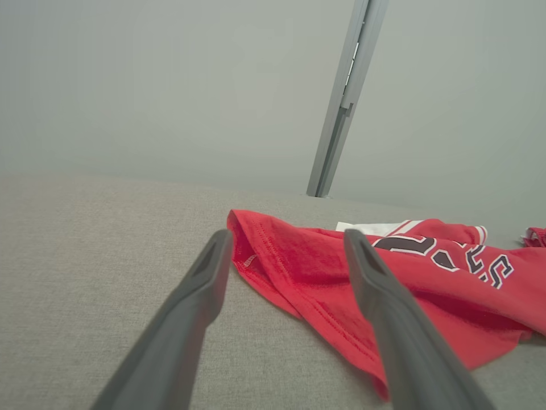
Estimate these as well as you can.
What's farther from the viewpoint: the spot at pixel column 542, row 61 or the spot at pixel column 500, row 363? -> The spot at pixel column 542, row 61.
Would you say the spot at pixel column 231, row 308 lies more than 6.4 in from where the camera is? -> Yes.
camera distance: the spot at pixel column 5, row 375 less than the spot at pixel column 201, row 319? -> No.
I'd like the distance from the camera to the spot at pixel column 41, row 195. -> 13.9 in.
